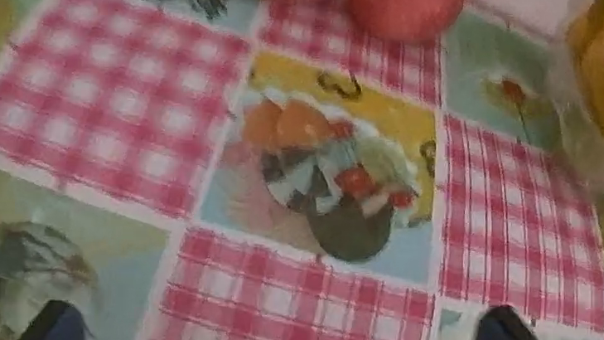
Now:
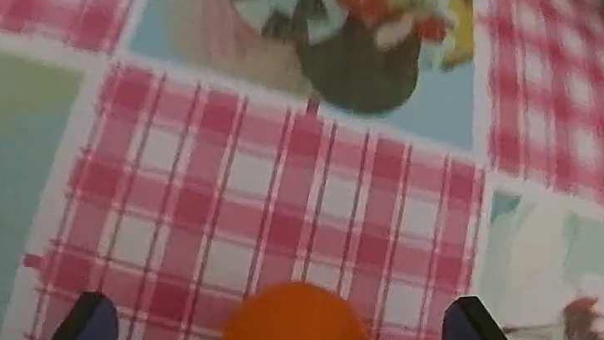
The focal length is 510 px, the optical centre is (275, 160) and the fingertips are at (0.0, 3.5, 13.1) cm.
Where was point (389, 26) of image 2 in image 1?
[372, 199]
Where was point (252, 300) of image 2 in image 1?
out of view
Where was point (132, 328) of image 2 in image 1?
out of view
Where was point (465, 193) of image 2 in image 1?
[420, 312]
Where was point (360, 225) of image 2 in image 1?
[348, 334]
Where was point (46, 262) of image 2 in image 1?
out of view
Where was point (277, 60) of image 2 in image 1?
[296, 226]
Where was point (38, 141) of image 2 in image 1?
[139, 275]
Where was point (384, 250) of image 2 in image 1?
out of view
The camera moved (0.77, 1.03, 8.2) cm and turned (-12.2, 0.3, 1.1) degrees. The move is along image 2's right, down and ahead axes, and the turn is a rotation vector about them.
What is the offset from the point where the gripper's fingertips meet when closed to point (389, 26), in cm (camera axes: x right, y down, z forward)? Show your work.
In image 1: (372, 199)
Lens distortion: too large to triangulate
Depth ≈ 16.7 cm
Right of the camera ≈ 3.9 cm
Down from the camera ≈ -4.6 cm
Offset = (right, down, depth) − fingertips = (3.9, -4.6, 16.7) − (0.0, 3.5, 13.1) = (3.9, -8.1, 3.6) cm
Between the fingers? no
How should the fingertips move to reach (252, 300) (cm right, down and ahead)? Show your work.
In image 1: out of view, so can't triangulate
Depth ≈ 11.0 cm
Right of the camera = (x − centre x) × depth ÷ focal length = (252 − 275) × 11.0 ÷ 510 = -0.5 cm
Down from the camera = (y − centre y) × depth ÷ focal length = (300 − 160) × 11.0 ÷ 510 = 3.0 cm
Offset = (right, down, depth) − fingertips = (-0.5, 3.0, 11.0) − (0.0, 3.5, 13.1) = (-0.5, -0.5, -2.1) cm
Between the fingers? yes
